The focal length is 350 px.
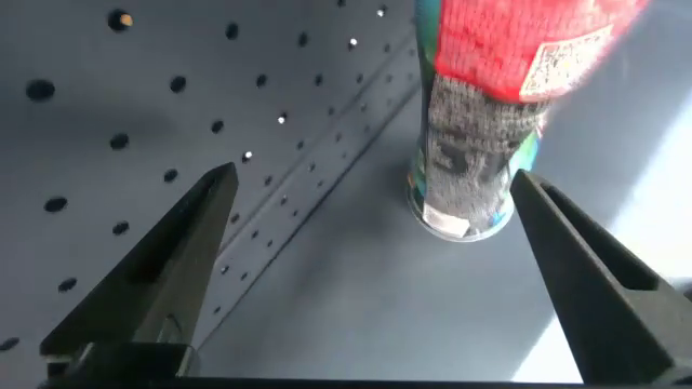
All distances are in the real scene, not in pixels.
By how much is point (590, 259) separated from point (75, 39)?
135mm

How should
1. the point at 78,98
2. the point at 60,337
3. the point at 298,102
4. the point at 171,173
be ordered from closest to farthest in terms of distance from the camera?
the point at 60,337
the point at 78,98
the point at 171,173
the point at 298,102

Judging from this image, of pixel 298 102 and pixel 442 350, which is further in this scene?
pixel 442 350

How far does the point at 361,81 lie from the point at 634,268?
0.152 meters

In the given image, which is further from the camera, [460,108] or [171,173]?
[171,173]

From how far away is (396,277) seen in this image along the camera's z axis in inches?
8.67

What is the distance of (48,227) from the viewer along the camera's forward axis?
0.103 metres

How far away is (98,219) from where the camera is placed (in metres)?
0.115

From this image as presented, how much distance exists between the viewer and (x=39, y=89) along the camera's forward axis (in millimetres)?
83

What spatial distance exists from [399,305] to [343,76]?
0.135 m

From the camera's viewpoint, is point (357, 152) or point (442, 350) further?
point (357, 152)

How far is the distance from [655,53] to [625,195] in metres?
0.119

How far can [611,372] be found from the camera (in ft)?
0.263

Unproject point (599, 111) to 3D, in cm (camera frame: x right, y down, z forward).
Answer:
(17.5, -6.0, 24.4)

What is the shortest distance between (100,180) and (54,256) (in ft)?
0.093

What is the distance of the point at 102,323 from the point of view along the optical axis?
6.9 cm

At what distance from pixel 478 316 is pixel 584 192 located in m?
0.105

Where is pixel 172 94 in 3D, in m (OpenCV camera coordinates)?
(-0.055, -0.033, 0.111)

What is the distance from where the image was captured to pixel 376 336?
0.209 meters

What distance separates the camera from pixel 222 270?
0.193 m

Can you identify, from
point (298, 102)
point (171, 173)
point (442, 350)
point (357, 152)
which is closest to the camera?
point (171, 173)

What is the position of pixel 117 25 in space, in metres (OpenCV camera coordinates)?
(-0.058, -0.044, 0.089)

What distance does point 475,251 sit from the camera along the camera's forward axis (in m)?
0.220
